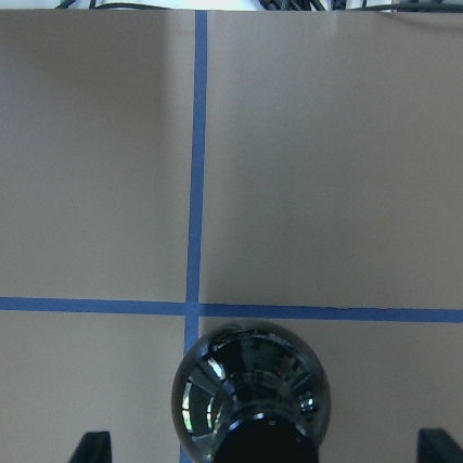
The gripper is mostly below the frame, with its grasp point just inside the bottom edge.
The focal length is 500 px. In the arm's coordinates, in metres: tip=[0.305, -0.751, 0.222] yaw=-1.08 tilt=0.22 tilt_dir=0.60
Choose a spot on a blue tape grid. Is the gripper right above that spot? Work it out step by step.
Blue tape grid: pixel (191, 308)
Spot straight below the gripper: (260, 441)
Error right in the image ≈ -0.041 m
Error up in the image ≈ 0.047 m
Image right, in the arm's axes = (cos(yaw), sin(yaw)) = (cos(-1.08), sin(-1.08)) = (0.471, -0.882)
Image up, in the arm's axes = (-sin(yaw), cos(yaw)) = (0.882, 0.471)
Move = error right × image right + error up × image up = -0.041 × (0.471, -0.882) + 0.047 × (0.882, 0.471) = (0.022, 0.058) m
Target = tip + move = (0.305, -0.751) + (0.022, 0.058) = (0.327, -0.693) m
Length of the move = √(0.022² + 0.058²) = 0.062 m
Lined up (within 0.02 m)? 0.062 ≥ 0.02, so no
